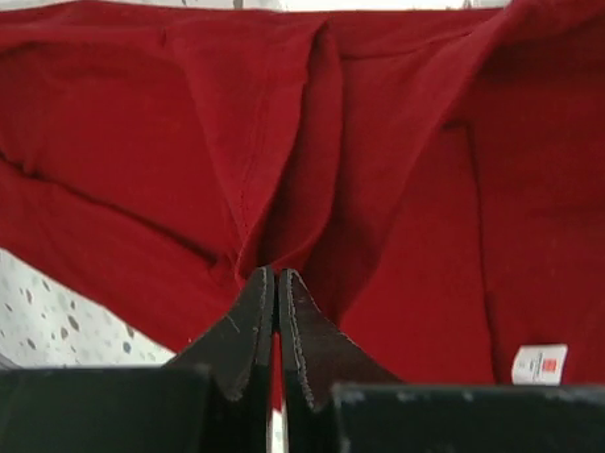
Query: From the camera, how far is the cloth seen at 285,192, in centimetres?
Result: Depth: 26.5 centimetres.
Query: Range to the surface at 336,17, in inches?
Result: The camera is 11.4 inches from the surface at 336,17.
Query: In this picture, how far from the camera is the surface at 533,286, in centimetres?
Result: That's 27.7 centimetres.
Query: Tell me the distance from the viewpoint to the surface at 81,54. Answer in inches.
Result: Its depth is about 16.7 inches.
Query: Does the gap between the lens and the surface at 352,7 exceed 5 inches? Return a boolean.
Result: true
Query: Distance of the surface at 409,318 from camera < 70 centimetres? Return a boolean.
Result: true
